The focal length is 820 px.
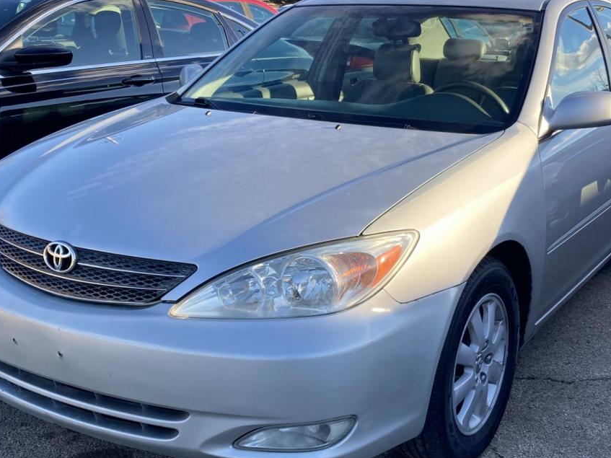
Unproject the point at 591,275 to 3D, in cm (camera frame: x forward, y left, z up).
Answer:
(384, -136, -22)

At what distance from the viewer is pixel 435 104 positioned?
325cm

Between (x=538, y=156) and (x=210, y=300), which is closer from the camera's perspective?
(x=210, y=300)

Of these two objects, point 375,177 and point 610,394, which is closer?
point 375,177

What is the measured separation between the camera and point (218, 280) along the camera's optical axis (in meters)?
2.25

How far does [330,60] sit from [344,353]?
194cm

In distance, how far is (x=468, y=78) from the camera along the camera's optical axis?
11.0ft

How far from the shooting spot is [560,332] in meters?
4.00

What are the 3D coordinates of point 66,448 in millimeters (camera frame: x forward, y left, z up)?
(2937, 849, -781)

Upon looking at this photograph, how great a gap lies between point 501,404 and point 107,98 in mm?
3355

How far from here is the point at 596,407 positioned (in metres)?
3.23

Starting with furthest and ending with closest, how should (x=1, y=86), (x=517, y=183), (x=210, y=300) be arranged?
(x=1, y=86) > (x=517, y=183) > (x=210, y=300)

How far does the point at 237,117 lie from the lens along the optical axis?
11.0 feet

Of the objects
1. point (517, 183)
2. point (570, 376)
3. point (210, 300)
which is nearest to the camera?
point (210, 300)

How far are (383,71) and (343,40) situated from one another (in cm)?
38

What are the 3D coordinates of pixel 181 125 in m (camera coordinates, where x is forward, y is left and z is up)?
(3.31, 0.49, 0.41)

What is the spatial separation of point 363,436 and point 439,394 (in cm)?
33

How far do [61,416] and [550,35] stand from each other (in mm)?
2407

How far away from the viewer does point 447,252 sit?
2439 millimetres

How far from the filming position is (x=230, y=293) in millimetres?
2243

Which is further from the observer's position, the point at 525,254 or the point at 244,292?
the point at 525,254

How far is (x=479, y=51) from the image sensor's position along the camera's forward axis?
3430 mm

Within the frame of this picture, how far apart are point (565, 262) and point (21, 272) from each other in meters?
2.08
